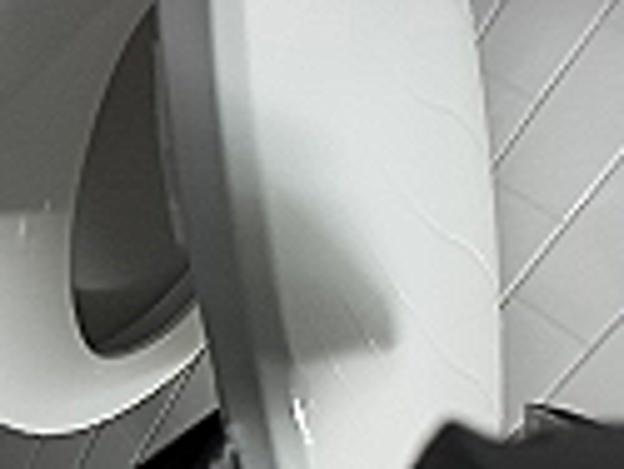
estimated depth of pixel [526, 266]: 0.446 m
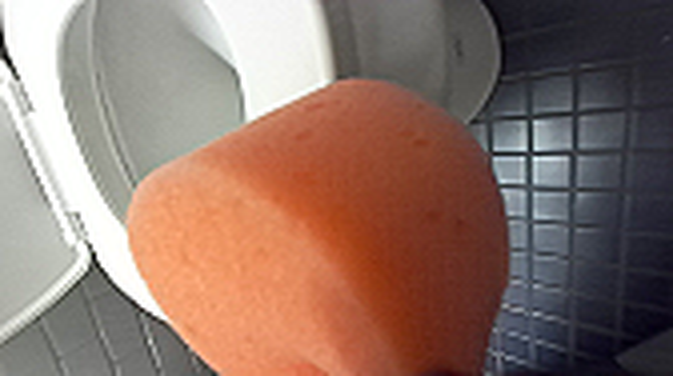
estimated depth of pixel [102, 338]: 0.747 m
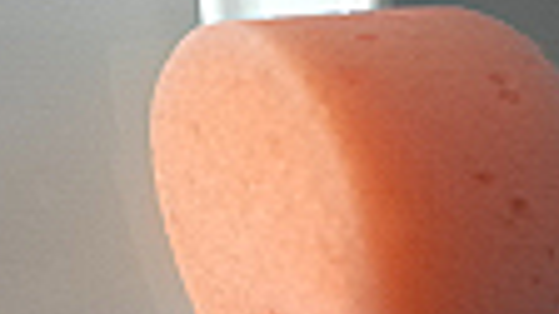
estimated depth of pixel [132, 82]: 0.213 m
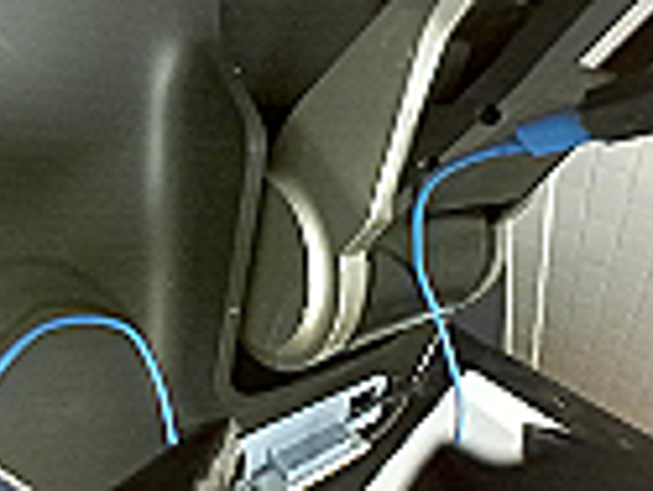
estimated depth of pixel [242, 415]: 0.334 m
